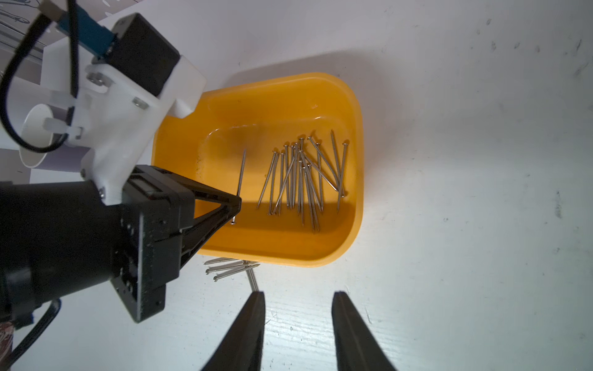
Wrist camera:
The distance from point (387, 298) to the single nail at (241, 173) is 21.7 cm.
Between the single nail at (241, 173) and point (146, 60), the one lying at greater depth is the single nail at (241, 173).
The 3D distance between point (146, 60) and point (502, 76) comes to 29.7 cm.
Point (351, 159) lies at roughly 23.5 cm from the camera.
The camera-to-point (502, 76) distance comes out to 19.9 cm.
